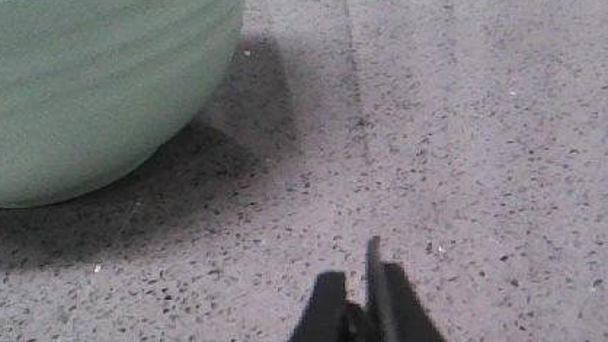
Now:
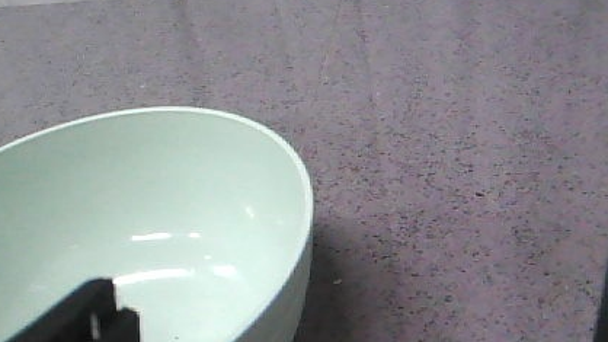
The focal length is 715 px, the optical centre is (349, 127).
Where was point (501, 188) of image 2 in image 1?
[471, 2]
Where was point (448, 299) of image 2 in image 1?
[409, 76]
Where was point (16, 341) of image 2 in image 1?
on the gripper
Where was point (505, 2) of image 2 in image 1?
out of view
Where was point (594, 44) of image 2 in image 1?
out of view
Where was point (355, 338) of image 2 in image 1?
[305, 107]
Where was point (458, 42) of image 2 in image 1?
out of view
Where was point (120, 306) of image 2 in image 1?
on the gripper
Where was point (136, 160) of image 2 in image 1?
out of view
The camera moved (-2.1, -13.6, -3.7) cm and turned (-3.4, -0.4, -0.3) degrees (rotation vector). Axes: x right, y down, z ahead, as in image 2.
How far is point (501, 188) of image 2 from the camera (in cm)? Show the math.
Same point in image 1: (471, 2)
Lens distortion: small
With the camera's turn undone = (471, 2) rotated by (3.4, 0.4, 0.3) degrees = (478, -42)
Shift in y = -42 - 188 = -230 px
Pixels from centre = -42 - 127 = -169 px
Depth = (focal length * move down - pixels from centre * move ahead) / shift = (715 * (-13.6) - (-169) * (-3.7)) / (-230) = (-9724 - 625.3) / (-230) = -10349.3 / (-230) = 45.0 cm
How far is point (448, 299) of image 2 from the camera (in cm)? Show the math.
Same point in image 1: (409, 76)
Lens distortion: small
With the camera's turn undone = (409, 76) rotated by (3.4, 0.4, 0.3) degrees = (415, 33)
Shift in y = 33 - 299 = -266 px
Pixels from centre = 33 - 127 = -94 px
Depth = (focal length * move down - pixels from centre * move ahead) / shift = (715 * (-13.6) - (-94) * (-3.7)) / (-266) = (-9724 - 347.8) / (-266) = -10071.8 / (-266) = 37.9 cm
